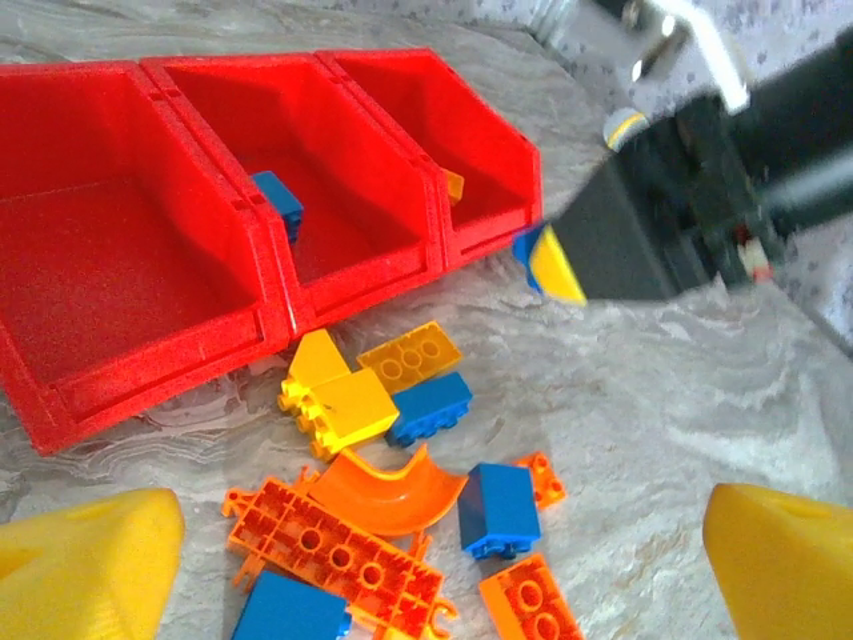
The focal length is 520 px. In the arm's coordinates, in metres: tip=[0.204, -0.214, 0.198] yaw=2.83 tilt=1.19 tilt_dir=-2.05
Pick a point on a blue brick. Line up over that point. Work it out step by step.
Blue brick: pixel (285, 610)
Spot straight below the gripper: below the picture
Gap right in the picture ≈ -0.003 m
Gap up in the picture ≈ 0.014 m
Picture right, in the arm's axes = (cos(yaw), sin(yaw)) = (cos(2.83), sin(2.83)) = (-0.952, 0.307)
Picture up, in the arm's axes = (-sin(yaw), cos(yaw)) = (-0.307, -0.952)
Move = gap right × picture right + gap up × picture up = -0.003 × (-0.952, 0.307) + 0.014 × (-0.307, -0.952) = (-0.001, -0.014) m
New position = tip + move = (0.204, -0.214) + (-0.001, -0.014) = (0.203, -0.228) m
Distance to move = √((-0.001)² + (-0.014)²) = 0.014 m
Already lined up (within 0.02 m)? 0.014 < 0.02, so yes
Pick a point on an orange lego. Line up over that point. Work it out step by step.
Orange lego: pixel (528, 610)
Spot straight below the gripper: below the picture
Gap right in the picture ≈ 0.115 m
Gap up in the picture ≈ 0.025 m
Picture right, in the arm's axes = (cos(yaw), sin(yaw)) = (cos(2.83), sin(2.83)) = (-0.952, 0.307)
Picture up, in the arm's axes = (-sin(yaw), cos(yaw)) = (-0.307, -0.952)
Move = gap right × picture right + gap up × picture up = 0.115 × (-0.952, 0.307) + 0.025 × (-0.307, -0.952) = (-0.117, 0.012) m
New position = tip + move = (0.204, -0.214) + (-0.117, 0.012) = (0.087, -0.202) m
Distance to move = √((-0.117)² + 0.012²) = 0.118 m
Already lined up (within 0.02 m)? 0.118 ≥ 0.02, so no
